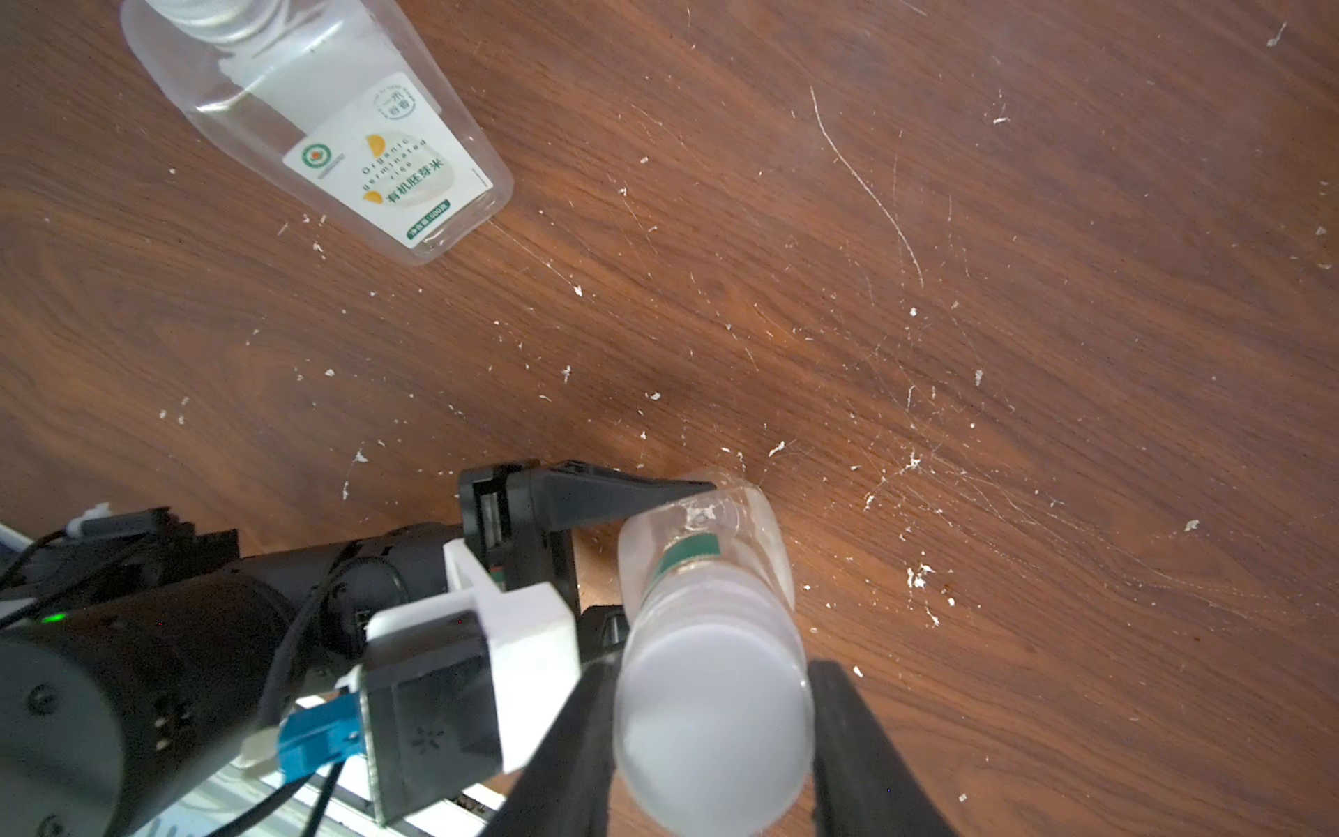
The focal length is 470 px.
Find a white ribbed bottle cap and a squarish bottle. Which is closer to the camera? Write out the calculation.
White ribbed bottle cap: at (234, 27), depth ≈ 15.4 cm
Squarish bottle: at (713, 704), depth ≈ 8.2 cm
Comparison: 8.2 < 15.4
Closer: squarish bottle
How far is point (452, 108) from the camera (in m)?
0.218
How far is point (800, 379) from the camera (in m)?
0.301
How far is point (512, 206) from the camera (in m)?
0.298
